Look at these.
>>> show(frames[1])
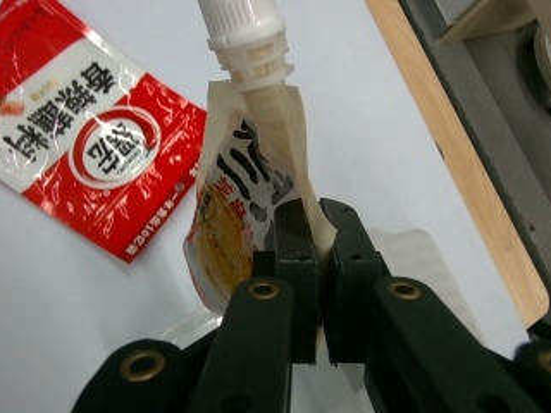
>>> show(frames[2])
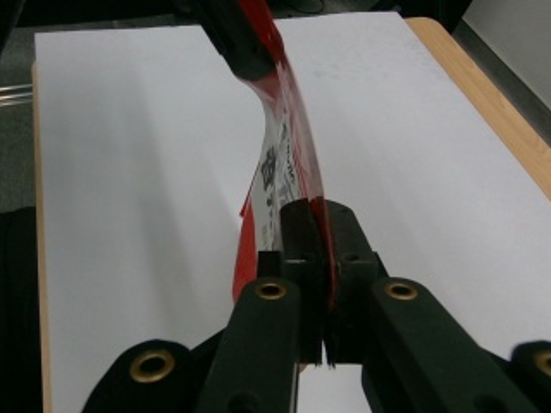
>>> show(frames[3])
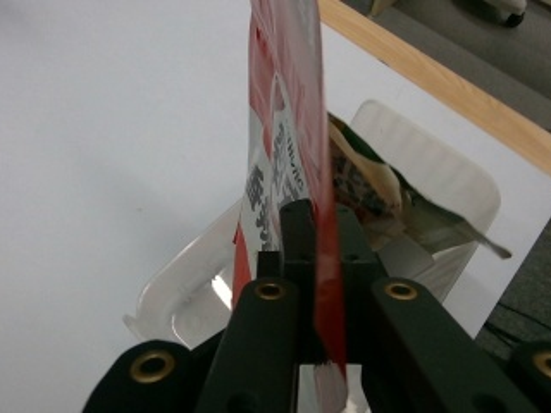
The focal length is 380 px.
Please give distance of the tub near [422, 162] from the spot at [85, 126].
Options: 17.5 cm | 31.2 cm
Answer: 31.2 cm
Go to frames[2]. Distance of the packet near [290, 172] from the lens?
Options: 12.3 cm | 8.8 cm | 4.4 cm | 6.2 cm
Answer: 12.3 cm
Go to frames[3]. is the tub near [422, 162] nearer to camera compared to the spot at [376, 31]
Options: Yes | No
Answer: Yes
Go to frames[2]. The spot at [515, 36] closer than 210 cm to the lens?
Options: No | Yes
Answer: Yes
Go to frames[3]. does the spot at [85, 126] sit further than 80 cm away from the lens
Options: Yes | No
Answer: No
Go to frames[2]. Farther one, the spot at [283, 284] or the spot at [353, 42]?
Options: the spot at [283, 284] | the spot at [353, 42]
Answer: the spot at [353, 42]
